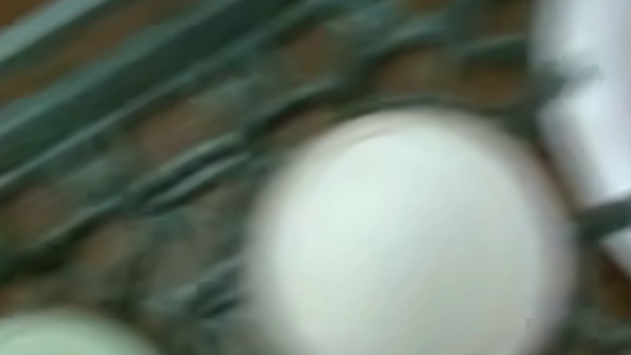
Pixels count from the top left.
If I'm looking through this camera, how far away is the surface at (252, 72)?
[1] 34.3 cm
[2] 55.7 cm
1

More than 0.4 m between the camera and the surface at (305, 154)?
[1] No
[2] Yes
1

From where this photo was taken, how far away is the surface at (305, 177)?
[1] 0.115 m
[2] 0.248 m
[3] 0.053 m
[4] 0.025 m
2

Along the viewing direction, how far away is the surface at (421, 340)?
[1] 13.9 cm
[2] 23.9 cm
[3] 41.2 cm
2

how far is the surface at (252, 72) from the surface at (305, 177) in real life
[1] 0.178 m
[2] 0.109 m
2

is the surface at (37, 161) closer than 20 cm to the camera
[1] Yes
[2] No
2

